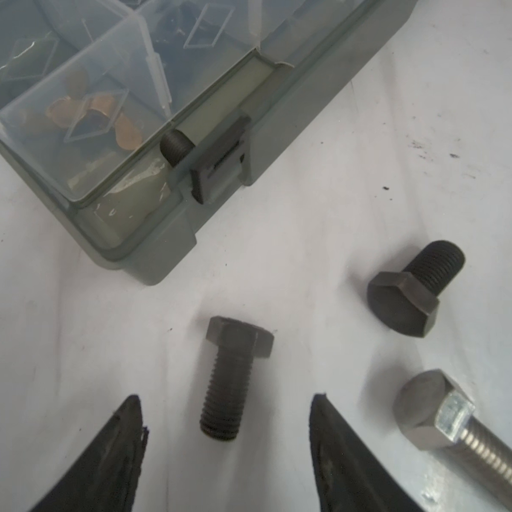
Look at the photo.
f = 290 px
relative position of the grey organizer box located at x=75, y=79 wrt fingertips in gripper coords
a) right: 5.9 cm, up: 9.3 cm and forward: 6.6 cm b) right: 5.9 cm, down: 9.3 cm and forward: 6.6 cm c) left: 5.9 cm, down: 9.3 cm and forward: 6.6 cm d) left: 5.9 cm, up: 9.3 cm and forward: 6.6 cm
=> d
Measured only along the gripper's pointing direction, how far away from the fingertips is the black hex-head screw located at x=243, y=340, in centimeters?
=> 1.7 cm.
How far should the hand move laterally to line up with the black hex-head screw located at x=243, y=340, in centimeters?
=> Right: 0.6 cm.
